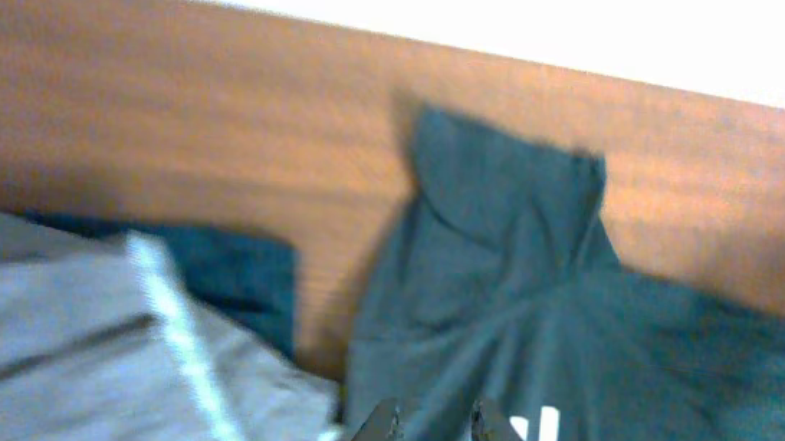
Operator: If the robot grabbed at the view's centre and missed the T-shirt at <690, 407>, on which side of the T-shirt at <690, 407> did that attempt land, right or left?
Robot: Left.
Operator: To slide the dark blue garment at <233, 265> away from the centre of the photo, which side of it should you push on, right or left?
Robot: Right.
